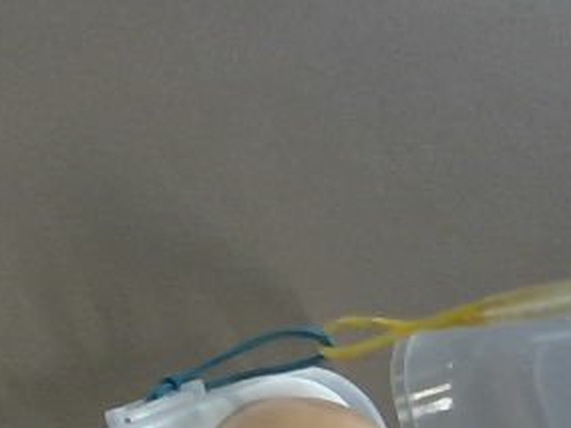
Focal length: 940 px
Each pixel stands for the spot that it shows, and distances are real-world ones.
the spot at column 409, row 135 / the spot at column 189, row 318 distance: 9.4 cm.
the spot at column 192, row 123 z-depth: 26.3 cm.
distance from camera to the spot at column 189, row 318: 24.8 cm.
the spot at column 409, row 135 observed depth: 29.6 cm.
the spot at column 258, row 199 depth from viewpoint: 26.7 cm.
the spot at column 15, row 113 depth value: 24.0 cm.
sensor-to-spot at column 234, row 197 distance: 26.3 cm.
